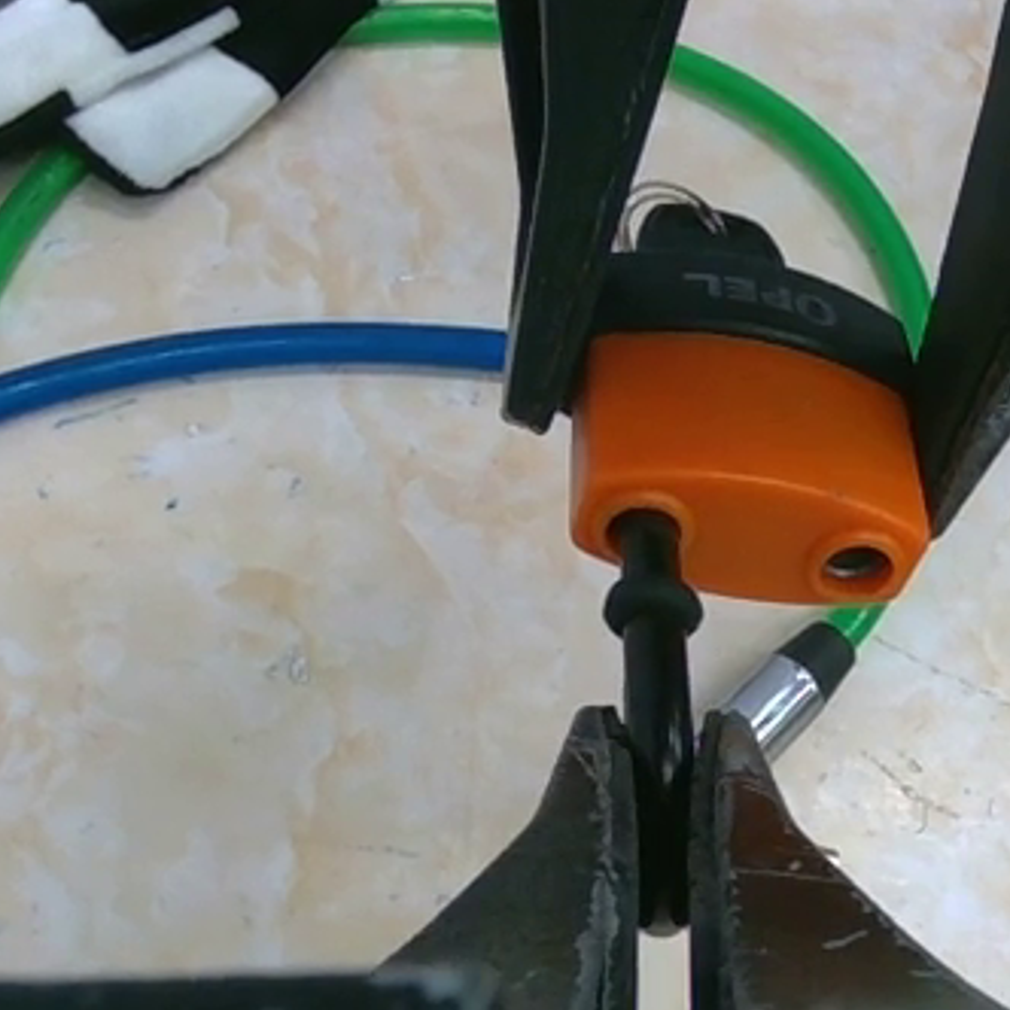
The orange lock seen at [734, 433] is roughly 4.1 cm across.
